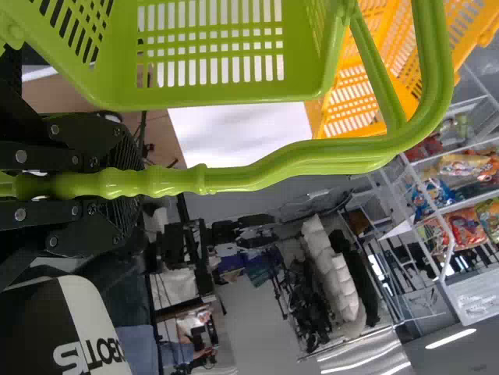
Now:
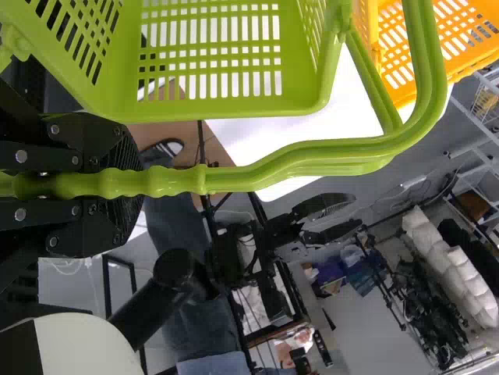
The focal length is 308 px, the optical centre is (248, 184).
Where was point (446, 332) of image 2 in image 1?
[318, 322]
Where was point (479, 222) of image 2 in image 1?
[359, 235]
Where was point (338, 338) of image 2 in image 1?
[228, 323]
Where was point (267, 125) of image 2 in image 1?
[221, 133]
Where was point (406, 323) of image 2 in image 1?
[288, 313]
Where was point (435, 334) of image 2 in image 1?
[309, 324]
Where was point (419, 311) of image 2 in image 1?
[300, 304]
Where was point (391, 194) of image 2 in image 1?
[298, 200]
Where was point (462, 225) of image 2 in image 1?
[347, 236]
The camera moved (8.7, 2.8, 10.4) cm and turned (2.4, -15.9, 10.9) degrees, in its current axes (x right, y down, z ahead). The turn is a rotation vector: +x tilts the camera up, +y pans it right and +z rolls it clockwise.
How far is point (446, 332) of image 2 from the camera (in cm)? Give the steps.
In image 1: (318, 322)
Lens distortion: small
Corrected for the turn = (318, 322) rotated by (-2.4, 15.9, -10.9) degrees = (450, 329)
Shift in x = 450 - 446 = 4 px, too small to triangulate
Depth ≈ 257.9 cm
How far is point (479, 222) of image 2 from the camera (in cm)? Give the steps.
In image 1: (359, 235)
Lens distortion: small
Corrected for the turn = (359, 235) rotated by (-2.4, 15.9, -10.9) degrees = (481, 223)
Shift in x = 481 - 479 = 2 px, too small to triangulate
Depth ≈ 326.7 cm
